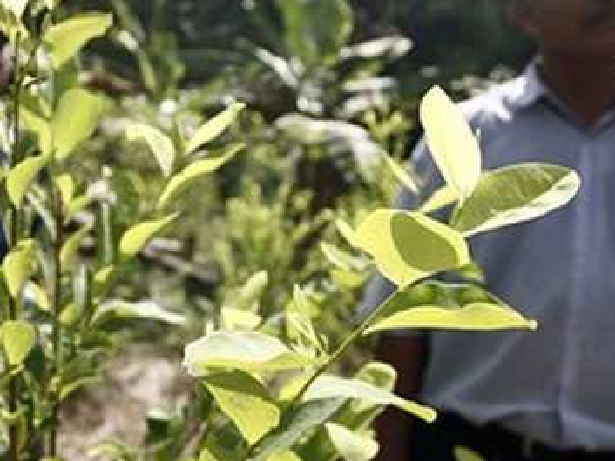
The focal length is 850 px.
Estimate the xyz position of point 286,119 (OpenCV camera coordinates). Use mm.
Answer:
(-101, -510, 3936)

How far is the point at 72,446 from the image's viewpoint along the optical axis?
10.6 ft

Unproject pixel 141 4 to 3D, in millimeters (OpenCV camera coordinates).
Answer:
(-3041, -4136, 15533)

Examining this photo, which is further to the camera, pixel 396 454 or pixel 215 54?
pixel 215 54

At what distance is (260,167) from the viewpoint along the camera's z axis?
5.68 meters

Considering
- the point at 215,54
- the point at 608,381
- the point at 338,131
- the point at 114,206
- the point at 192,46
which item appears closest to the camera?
the point at 114,206

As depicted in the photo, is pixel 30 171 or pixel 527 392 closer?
pixel 30 171

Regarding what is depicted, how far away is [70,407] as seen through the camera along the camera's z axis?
3.55m

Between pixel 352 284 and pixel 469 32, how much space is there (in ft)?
42.1

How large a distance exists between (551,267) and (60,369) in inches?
42.4

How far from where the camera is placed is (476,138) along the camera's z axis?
41 centimetres

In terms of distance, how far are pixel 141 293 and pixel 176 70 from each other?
3.76 feet

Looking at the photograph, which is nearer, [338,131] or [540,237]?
[540,237]

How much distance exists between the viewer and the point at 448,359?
5.11ft

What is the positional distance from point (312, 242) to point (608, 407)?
2516 millimetres

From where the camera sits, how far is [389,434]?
1.53 m

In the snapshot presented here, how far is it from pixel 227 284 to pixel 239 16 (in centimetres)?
1188

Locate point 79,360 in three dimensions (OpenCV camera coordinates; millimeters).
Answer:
(-165, 95, 603)

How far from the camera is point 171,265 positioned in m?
4.21

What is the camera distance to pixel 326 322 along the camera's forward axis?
8.70 ft

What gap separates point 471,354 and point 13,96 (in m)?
1.15

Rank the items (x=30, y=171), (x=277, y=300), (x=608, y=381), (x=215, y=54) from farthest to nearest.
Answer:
(x=215, y=54) > (x=277, y=300) > (x=608, y=381) > (x=30, y=171)

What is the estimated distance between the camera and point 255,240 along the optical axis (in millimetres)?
3071
